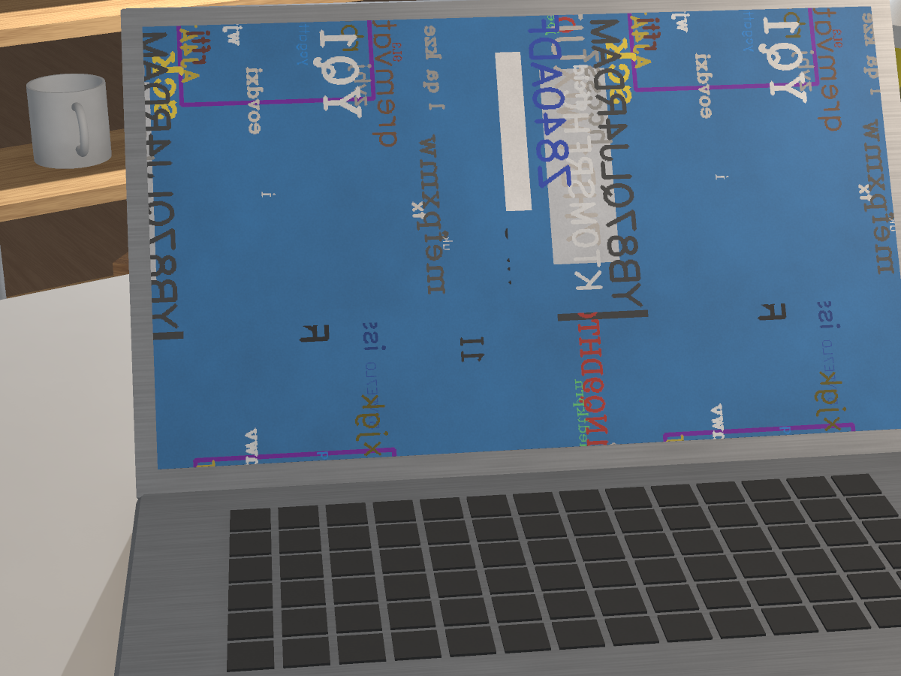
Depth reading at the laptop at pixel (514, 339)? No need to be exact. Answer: 70 cm.
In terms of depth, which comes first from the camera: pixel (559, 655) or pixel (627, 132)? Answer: Pixel (559, 655).
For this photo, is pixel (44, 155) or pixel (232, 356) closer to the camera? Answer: Pixel (232, 356).
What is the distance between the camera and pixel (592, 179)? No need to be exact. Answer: 72 cm.
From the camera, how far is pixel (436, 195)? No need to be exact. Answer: 71 cm.
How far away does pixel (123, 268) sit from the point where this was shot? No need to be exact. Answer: 202 cm.
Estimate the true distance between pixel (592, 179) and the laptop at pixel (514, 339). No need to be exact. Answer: 8 cm.
